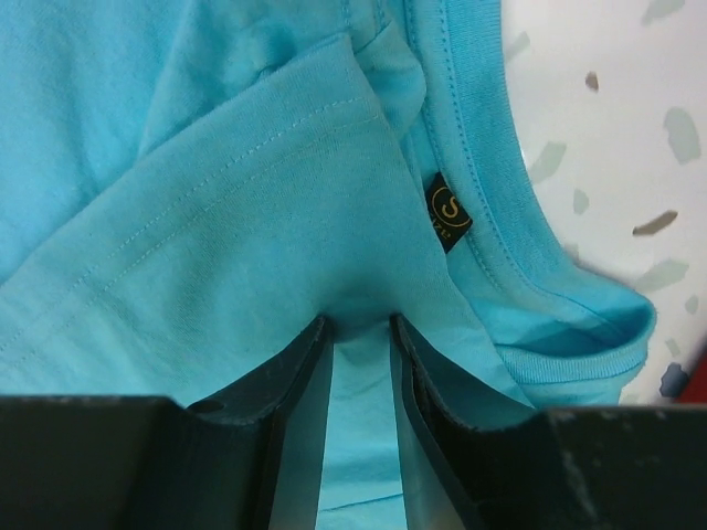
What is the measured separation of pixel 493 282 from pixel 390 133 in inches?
2.30

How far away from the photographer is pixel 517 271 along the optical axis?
0.136 m

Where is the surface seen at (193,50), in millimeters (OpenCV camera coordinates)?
(-42, -56, 108)

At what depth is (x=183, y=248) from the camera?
12.6cm

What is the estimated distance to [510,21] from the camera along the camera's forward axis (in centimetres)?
11.0

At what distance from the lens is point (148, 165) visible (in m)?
0.117

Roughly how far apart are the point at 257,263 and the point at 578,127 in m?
0.102

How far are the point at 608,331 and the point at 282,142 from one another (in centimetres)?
12.5

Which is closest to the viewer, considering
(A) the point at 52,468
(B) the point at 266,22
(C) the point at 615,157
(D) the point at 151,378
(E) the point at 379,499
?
(A) the point at 52,468

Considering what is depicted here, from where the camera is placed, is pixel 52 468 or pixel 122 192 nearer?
pixel 52 468

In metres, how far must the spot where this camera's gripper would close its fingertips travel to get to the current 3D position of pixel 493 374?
0.051

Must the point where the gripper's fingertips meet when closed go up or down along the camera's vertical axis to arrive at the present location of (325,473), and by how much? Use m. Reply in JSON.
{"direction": "down", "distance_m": 0.065}

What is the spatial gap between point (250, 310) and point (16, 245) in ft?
0.240

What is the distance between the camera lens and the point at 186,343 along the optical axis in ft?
0.467

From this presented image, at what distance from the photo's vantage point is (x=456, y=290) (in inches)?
5.34

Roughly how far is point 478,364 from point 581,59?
9.8 centimetres

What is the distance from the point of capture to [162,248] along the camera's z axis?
126 millimetres

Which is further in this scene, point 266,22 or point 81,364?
point 81,364

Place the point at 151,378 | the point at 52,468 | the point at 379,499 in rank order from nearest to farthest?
the point at 52,468
the point at 151,378
the point at 379,499

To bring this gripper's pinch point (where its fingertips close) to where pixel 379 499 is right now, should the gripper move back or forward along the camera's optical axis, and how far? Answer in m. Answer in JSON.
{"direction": "forward", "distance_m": 0.039}

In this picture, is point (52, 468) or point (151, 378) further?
point (151, 378)

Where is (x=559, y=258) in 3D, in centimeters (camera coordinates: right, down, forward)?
(6.2, -0.4, 13.6)

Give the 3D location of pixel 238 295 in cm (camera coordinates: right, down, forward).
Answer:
(-3.9, 0.7, 13.6)

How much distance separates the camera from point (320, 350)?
0.114 m

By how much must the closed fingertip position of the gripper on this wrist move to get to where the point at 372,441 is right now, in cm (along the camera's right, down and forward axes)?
(0.6, 4.9, 2.1)

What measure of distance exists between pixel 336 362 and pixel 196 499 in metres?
0.110

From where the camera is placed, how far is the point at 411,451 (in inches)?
3.40
